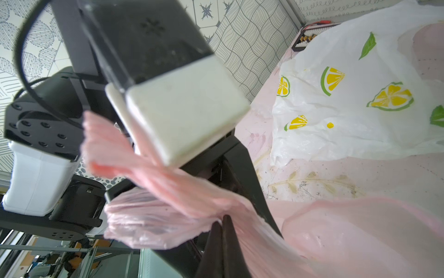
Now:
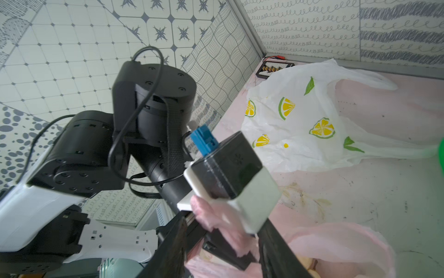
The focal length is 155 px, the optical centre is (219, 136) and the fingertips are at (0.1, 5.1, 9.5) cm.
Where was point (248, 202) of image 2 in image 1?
[163, 104]
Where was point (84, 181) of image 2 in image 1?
[51, 134]
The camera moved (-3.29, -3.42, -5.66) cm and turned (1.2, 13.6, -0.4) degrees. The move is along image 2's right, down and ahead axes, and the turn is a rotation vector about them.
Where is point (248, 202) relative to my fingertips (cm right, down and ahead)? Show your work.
In image 1: (163, 104)
Lens distortion: small
Corrected for the turn = (163, 104) rotated by (-1.2, -13.6, 0.4) degrees = (117, 103)
Shift in x = 117 - 248 = -131 px
Pixels from centre = 117 - 219 = -102 px
Depth = (focal length * move right - pixels from centre * move ahead) / shift = (155 * (-3.29) - (-102) * (-5.66)) / (-131) = (-509.95 - 577.32) / (-131) = -1087.27 / (-131) = 8.3 cm
Right of the camera ≈ 1.6 cm
Down from the camera ≈ 3.3 cm
From the fingertips = (right, down, depth) - fingertips = (1.6, 3.3, 8.3) - (0.1, 5.1, 9.5) = (1.5, -1.8, -1.2) cm
Would the fingertips close on that exact spot? no
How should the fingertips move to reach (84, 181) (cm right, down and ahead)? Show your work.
In image 1: (51, 134)
Lens distortion: small
Corrected for the turn = (51, 134) rotated by (-1.2, -13.6, 0.4) degrees = (-59, 135)
Shift in x = -59 - 84 = -143 px
Pixels from centre = -59 - 219 = -278 px
Depth = (focal length * move right - pixels from centre * move ahead) / shift = (155 * (-3.29) - (-278) * (-5.66)) / (-143) = (-509.95 - 1573.48) / (-143) = -2083.43 / (-143) = 14.6 cm
Right of the camera ≈ -12.8 cm
Down from the camera ≈ 4.0 cm
From the fingertips = (right, down, depth) - fingertips = (-12.8, 4.0, 14.6) - (0.1, 5.1, 9.5) = (-12.9, -1.1, 5.1) cm
Would the fingertips close on that exact spot? no
